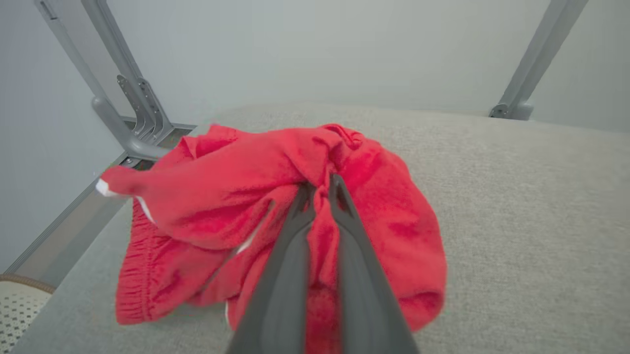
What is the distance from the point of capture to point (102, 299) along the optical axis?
5.63 inches

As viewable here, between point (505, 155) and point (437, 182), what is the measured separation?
8.2 cm

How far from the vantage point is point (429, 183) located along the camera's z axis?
0.644 feet

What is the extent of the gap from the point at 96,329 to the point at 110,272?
1.47 inches

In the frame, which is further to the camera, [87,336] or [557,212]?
[557,212]

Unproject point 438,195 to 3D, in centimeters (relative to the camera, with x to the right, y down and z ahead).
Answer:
(9.5, 2.0, 18.8)

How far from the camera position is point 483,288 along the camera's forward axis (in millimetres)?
138

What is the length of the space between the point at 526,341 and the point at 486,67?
49.1 cm

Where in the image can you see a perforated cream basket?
(15, 305)

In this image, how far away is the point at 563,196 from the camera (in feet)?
0.598

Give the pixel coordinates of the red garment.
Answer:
[393,211]

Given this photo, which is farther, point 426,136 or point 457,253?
point 426,136

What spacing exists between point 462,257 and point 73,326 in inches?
9.49

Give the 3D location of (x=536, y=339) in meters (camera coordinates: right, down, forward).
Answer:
(0.115, 0.089, 0.119)

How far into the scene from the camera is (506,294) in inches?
5.31

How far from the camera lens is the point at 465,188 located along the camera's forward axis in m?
0.192

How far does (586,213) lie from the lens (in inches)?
6.71

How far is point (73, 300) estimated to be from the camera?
0.469 ft

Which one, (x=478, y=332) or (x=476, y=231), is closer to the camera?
(x=478, y=332)
